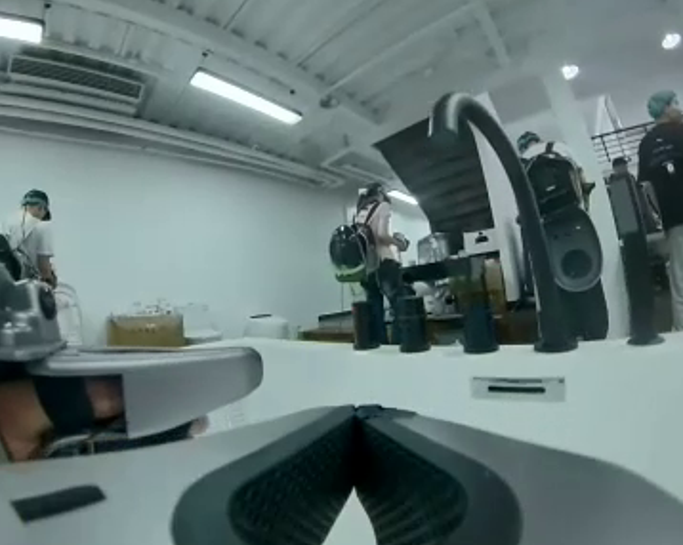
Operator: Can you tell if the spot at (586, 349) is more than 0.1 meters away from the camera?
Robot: yes
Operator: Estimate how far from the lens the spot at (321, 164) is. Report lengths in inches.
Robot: 150.3 inches
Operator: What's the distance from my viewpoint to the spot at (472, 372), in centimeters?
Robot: 32.6 centimeters
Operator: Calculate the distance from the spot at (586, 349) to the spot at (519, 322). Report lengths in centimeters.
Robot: 244.9 centimeters
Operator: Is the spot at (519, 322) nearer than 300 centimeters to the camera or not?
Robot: yes
